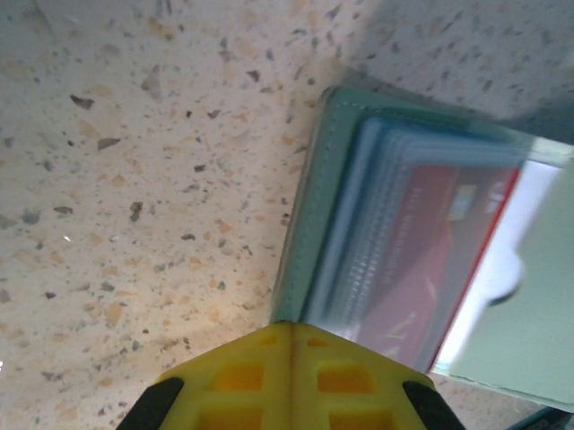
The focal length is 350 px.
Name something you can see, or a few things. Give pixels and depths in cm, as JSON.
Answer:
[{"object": "grey-green card holder", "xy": [309, 206], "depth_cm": 8.6}, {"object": "red card", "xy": [430, 242], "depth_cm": 10.1}]

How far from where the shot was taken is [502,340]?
0.468ft

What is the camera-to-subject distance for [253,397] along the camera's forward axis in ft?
0.194

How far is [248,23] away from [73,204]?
0.152ft

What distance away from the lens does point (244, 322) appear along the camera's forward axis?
0.096 metres

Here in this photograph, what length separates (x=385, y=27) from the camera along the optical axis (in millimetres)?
79

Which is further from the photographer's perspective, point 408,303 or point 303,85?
point 408,303

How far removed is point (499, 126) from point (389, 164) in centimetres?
4.6

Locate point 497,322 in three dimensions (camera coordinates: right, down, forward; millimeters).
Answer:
(85, 43, 139)

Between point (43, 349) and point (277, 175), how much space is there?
62mm

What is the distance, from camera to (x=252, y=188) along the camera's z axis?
3.13 inches

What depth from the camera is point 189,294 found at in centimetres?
8.3

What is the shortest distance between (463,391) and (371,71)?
21.2cm

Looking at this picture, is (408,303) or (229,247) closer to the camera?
(229,247)

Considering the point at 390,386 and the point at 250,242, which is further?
the point at 250,242

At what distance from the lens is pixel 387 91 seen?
0.284 ft

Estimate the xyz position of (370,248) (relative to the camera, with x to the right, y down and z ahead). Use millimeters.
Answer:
(22, 9, 94)

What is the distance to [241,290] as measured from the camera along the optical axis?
0.298 ft
